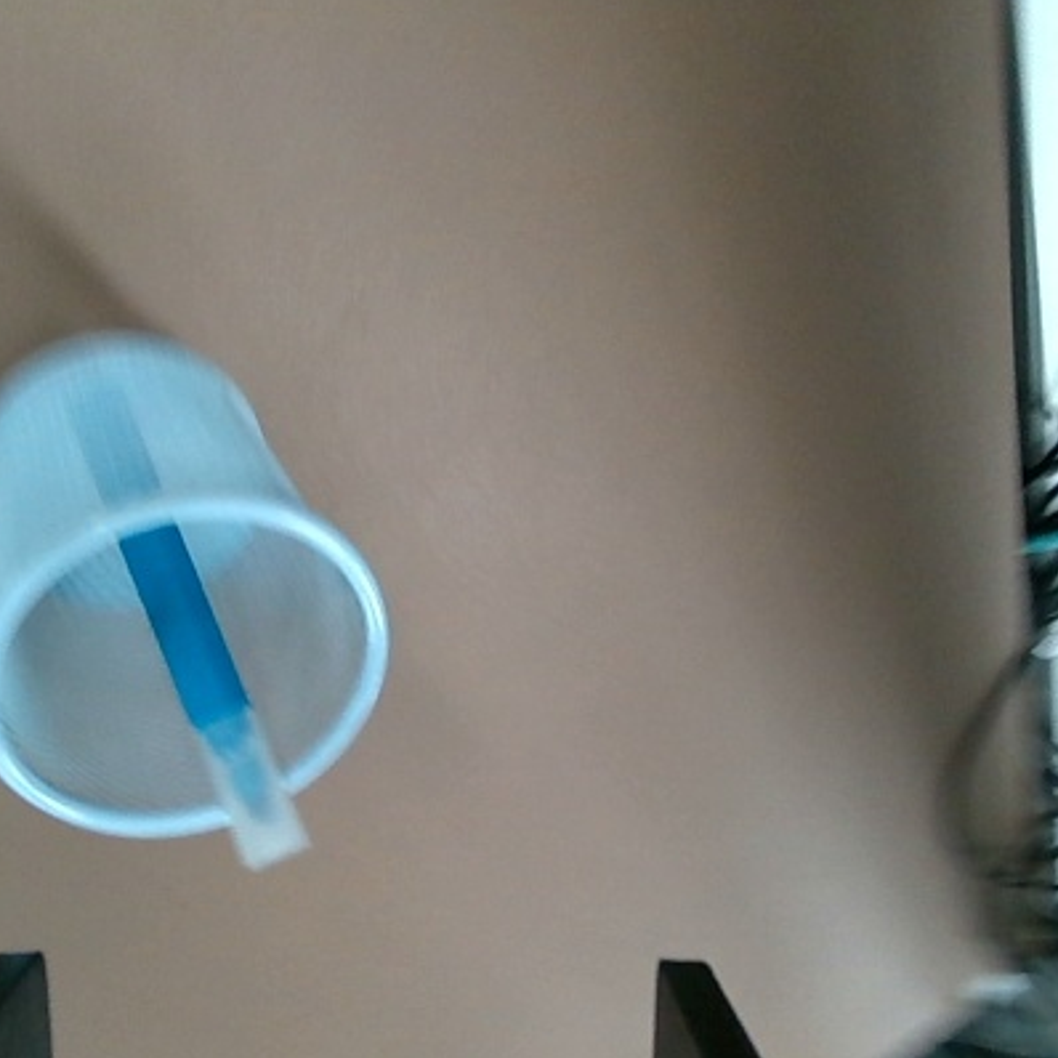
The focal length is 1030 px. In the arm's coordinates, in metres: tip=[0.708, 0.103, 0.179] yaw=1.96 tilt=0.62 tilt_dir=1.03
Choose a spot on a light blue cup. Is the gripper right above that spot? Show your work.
Light blue cup: at (166, 636)
Where the gripper would land: (216, 655)
Gap right in the picture ≈ -0.009 m
Gap up in the picture ≈ 0.005 m
Picture right, in the arm's axes = (cos(yaw), sin(yaw)) = (cos(1.96), sin(1.96)) = (-0.379, 0.925)
Picture up, in the arm's axes = (-sin(yaw), cos(yaw)) = (-0.925, -0.379)
Move = gap right · picture right + gap up · picture up = -0.009 · (-0.379, 0.925) + 0.005 · (-0.925, -0.379) = (-0.001, -0.010) m
Target = tip + move = (0.708, 0.103) + (-0.001, -0.010) = (0.707, 0.093) m
Length of the move = √((-0.001)² + (-0.010)²) = 0.010 m
Lined up (within 0.02 m)? 0.010 < 0.02, so yes
